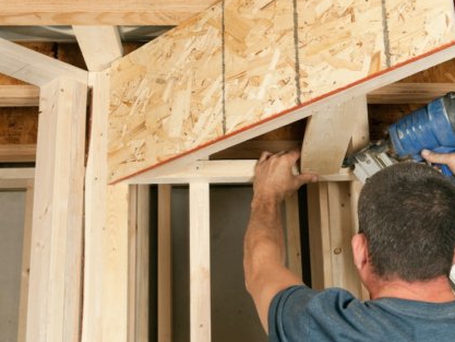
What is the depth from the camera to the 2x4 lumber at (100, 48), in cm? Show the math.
Edge pixels: (79, 47), (122, 47)
Actual size across the view ≈ 12.3 cm
Size in the image = 122 - 79 = 43 px
Focal length ≈ 610 px
Depth = focal length * actual size / size in the image = 610 * 12.3 / 43 = 174.5 cm
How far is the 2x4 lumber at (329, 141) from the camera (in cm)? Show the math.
Edge pixels: (363, 95), (320, 176)
Actual size across the view ≈ 23.6 cm
Size in the image = sqrt((363 - 320)^2 + (176 - 95)^2) = 92 px
Depth = focal length * actual size / size in the image = 610 * 23.6 / 92 = 156.5 cm
